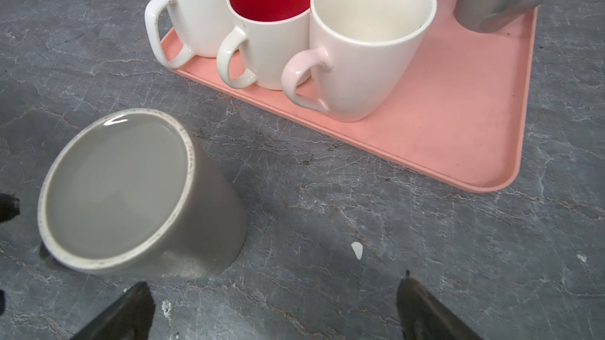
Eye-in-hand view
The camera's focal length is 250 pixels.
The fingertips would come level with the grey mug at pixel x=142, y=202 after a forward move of 1.4in.
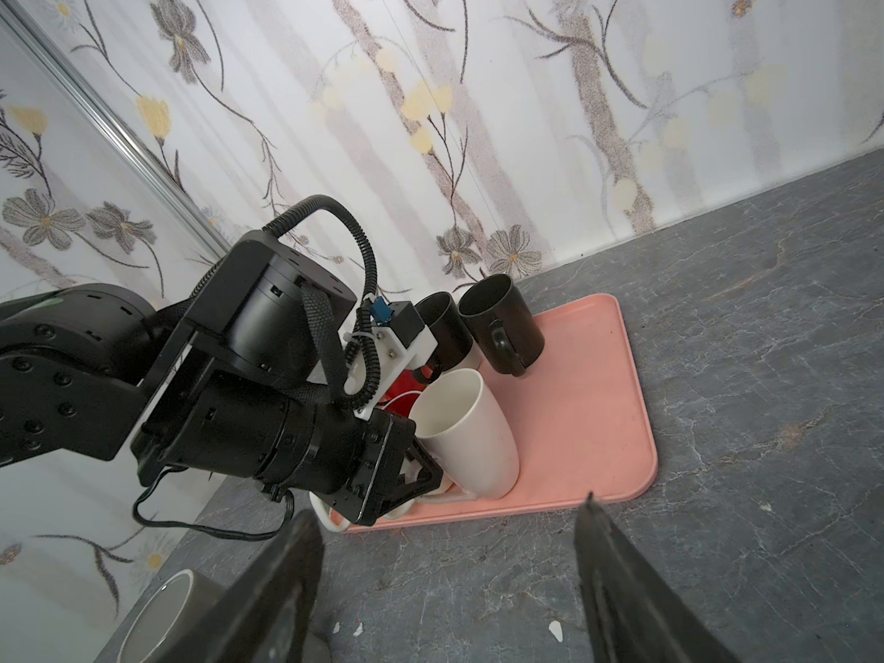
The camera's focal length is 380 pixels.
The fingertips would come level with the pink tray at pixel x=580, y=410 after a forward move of 9.6in.
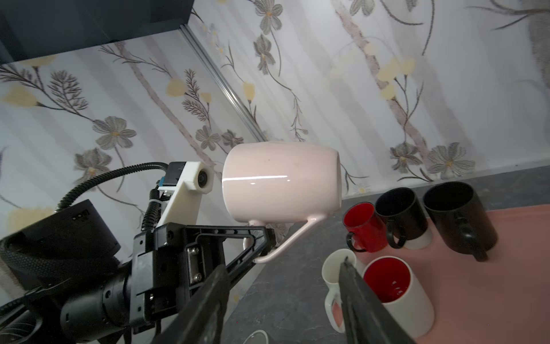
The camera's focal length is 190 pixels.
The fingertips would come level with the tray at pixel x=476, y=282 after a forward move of 5.3in.
